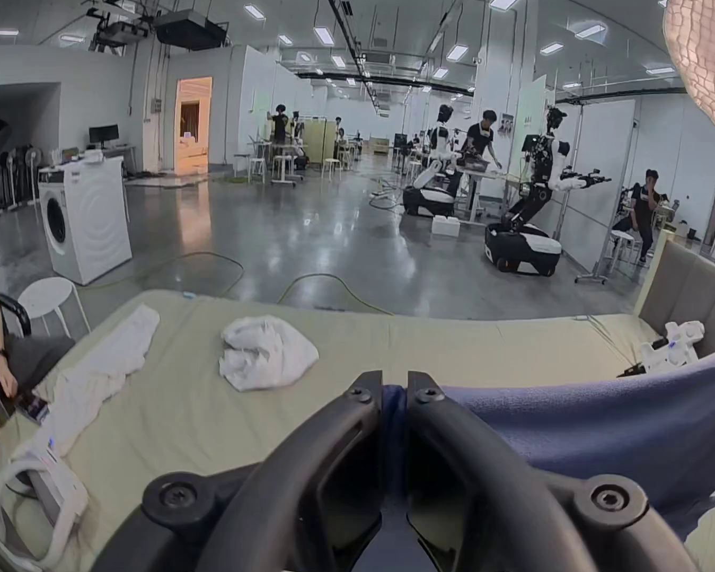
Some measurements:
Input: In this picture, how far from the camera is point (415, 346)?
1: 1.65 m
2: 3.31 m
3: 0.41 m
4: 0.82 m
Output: 4
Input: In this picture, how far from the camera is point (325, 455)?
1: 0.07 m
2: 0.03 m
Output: 1
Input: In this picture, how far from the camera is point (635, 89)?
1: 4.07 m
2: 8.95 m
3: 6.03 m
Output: 1
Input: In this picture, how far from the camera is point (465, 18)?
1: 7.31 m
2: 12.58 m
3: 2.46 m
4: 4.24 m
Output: 4
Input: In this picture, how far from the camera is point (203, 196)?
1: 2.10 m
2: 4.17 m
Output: 2
